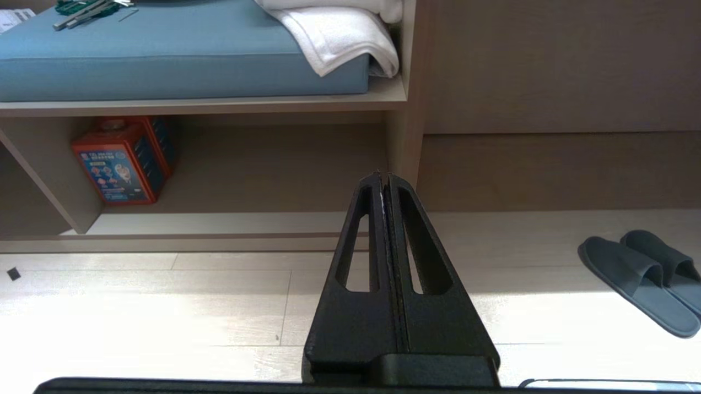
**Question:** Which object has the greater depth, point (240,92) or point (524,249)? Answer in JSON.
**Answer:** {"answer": "point (524,249)"}

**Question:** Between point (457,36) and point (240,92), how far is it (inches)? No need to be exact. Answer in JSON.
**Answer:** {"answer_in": 29}

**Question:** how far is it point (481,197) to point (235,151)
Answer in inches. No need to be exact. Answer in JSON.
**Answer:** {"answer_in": 30}

